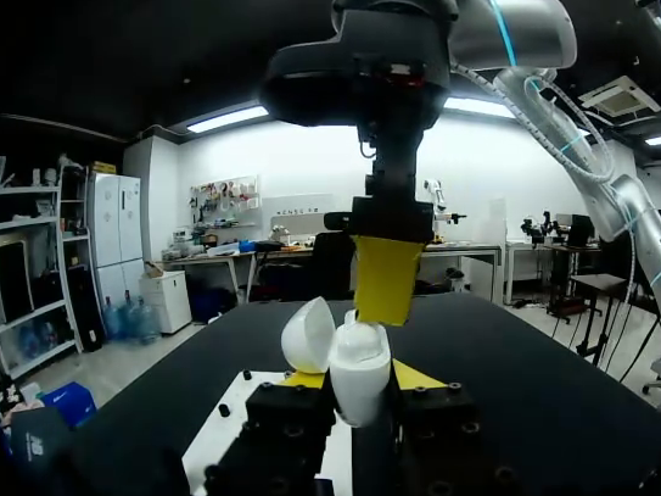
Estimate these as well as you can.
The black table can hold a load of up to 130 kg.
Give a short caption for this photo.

Robot gripper holding a white object in a workshop

Distance from the point at [358, 367] to point [382, 45]? [centimetres] Tell me briefly.

Around 14 cm.

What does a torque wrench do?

It tightens a bolt or nut to a set amount of torque.

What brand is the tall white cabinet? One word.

Unknown

From the camera, how far is point [309, 195]? [centimetres] Tell me briefly.

314 cm, roughly.

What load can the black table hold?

Up to 130 kg

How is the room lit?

By bright ceiling lights

